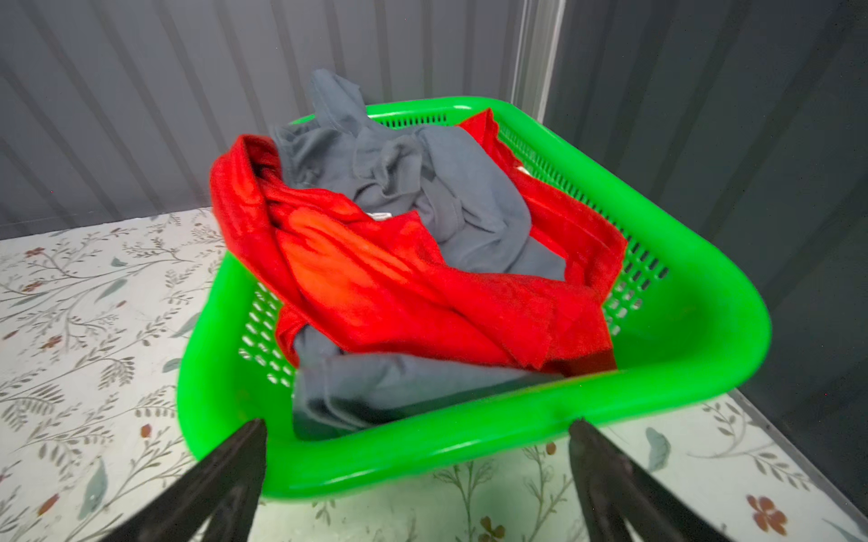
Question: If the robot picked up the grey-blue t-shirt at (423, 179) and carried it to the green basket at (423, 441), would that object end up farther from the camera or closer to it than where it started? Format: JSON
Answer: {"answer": "closer"}

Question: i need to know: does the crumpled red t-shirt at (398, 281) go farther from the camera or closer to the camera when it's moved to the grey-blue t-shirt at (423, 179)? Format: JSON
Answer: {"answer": "farther"}

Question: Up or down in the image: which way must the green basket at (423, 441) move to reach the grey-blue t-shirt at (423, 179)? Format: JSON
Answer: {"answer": "up"}

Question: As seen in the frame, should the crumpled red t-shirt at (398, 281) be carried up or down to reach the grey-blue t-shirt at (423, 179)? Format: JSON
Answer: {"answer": "up"}

